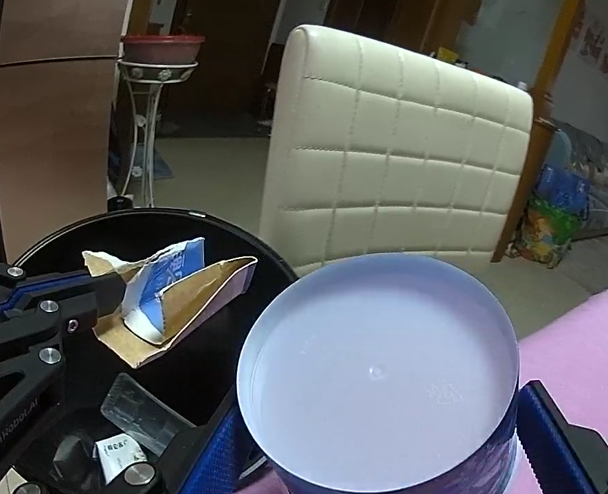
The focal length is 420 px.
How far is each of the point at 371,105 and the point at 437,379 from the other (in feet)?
1.23

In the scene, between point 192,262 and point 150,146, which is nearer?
point 192,262

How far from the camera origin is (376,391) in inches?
3.79

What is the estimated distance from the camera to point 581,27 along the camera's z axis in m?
3.00

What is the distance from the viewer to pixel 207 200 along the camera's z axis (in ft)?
7.54

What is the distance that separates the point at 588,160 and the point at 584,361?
4.46 meters

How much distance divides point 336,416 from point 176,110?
413.1cm

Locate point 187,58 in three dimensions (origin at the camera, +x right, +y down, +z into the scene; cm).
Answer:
(-45.7, -69.7, 142.9)

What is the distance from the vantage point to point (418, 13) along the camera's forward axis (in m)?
2.35

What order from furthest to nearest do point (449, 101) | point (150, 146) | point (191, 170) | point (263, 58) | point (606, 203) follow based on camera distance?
point (263, 58), point (606, 203), point (191, 170), point (150, 146), point (449, 101)

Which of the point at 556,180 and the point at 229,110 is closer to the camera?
the point at 556,180

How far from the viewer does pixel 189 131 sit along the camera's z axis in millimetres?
3337

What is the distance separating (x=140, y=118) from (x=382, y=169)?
4.694 feet

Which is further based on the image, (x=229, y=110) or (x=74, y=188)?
(x=229, y=110)

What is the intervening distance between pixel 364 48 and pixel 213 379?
1.152ft

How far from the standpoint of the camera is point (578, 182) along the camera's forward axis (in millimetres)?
2226

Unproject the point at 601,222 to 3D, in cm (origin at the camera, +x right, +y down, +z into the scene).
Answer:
(251.8, -26.3, 298.8)

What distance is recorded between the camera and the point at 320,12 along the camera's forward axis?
3365 mm

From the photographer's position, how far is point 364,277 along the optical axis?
12.1 cm

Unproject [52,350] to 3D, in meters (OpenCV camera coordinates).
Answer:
(-0.077, 0.028, 0.108)

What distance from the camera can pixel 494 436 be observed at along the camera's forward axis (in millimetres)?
81

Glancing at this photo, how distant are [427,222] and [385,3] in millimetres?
3244

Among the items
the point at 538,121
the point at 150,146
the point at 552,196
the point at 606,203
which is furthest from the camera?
the point at 606,203
